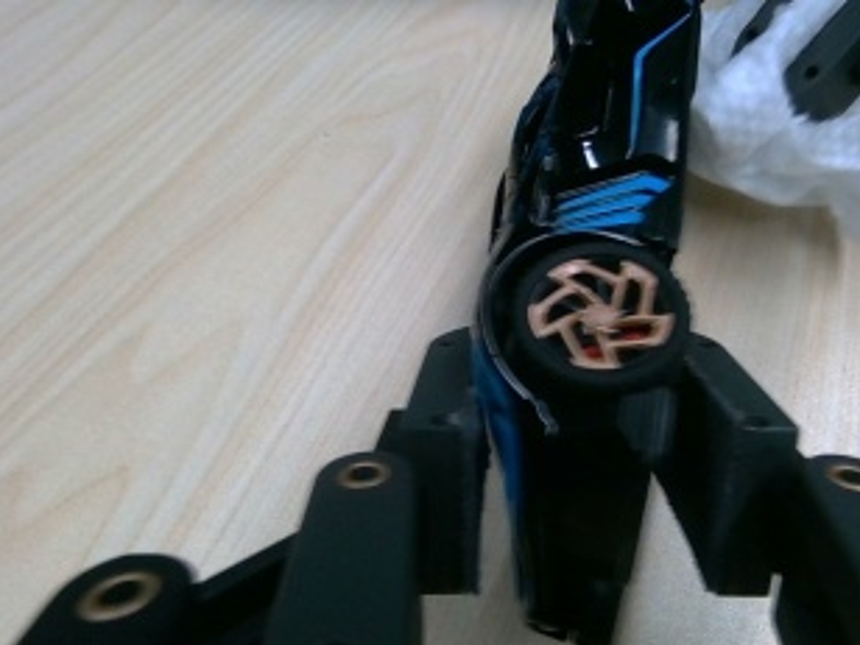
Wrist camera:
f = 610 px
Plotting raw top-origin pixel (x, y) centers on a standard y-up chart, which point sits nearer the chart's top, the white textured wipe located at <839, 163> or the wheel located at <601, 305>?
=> The wheel.
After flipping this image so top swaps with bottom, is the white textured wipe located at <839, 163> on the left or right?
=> Right.
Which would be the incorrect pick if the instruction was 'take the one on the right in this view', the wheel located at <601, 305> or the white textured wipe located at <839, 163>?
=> The wheel.
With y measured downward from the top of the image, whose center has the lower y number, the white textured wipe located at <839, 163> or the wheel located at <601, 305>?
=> The white textured wipe.
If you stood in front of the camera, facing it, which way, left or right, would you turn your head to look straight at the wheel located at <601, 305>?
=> Left.
